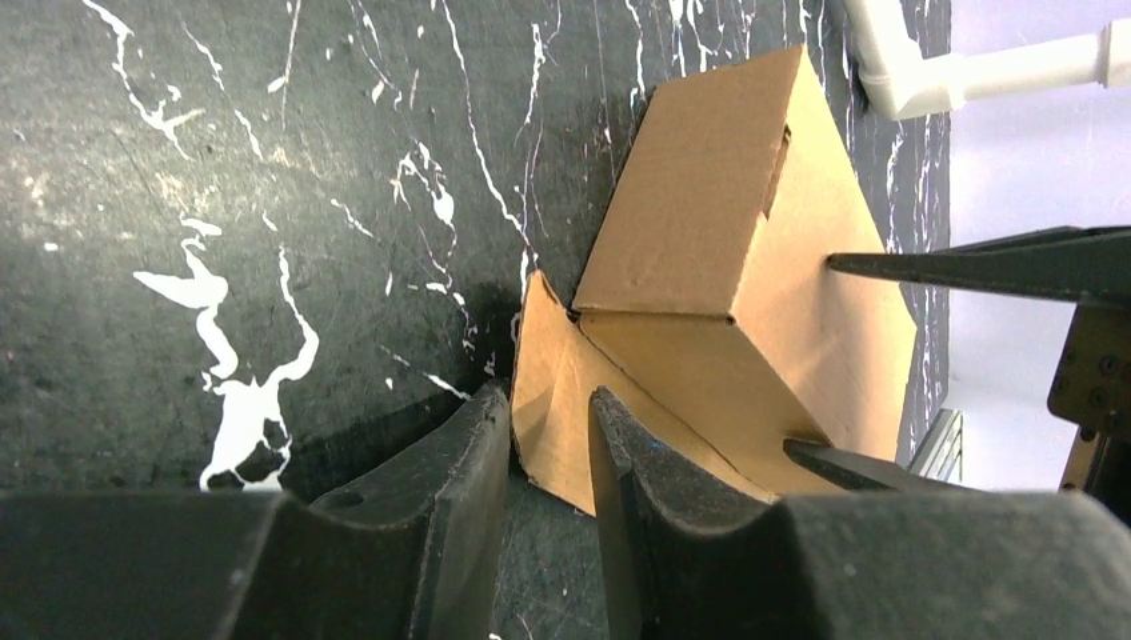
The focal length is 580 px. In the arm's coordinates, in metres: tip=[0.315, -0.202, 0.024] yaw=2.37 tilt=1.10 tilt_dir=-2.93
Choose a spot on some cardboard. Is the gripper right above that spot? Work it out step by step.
Cardboard: pixel (755, 346)
Going straight down, the gripper lands at: (520, 390)
Error right in the image ≈ 0.034 m
Error up in the image ≈ 0.012 m
Image right, in the arm's axes = (cos(yaw), sin(yaw)) = (cos(2.37), sin(2.37)) = (-0.717, 0.697)
Image up, in the arm's axes = (-sin(yaw), cos(yaw)) = (-0.697, -0.717)
Move = error right × image right + error up × image up = 0.034 × (-0.717, 0.697) + 0.012 × (-0.697, -0.717) = (-0.033, 0.015) m
New position = tip + move = (0.315, -0.202) + (-0.033, 0.015) = (0.282, -0.187) m
Length of the move = √((-0.033)² + 0.015²) = 0.036 m
Lined up (within 0.02 m)? 0.036 ≥ 0.02, so no
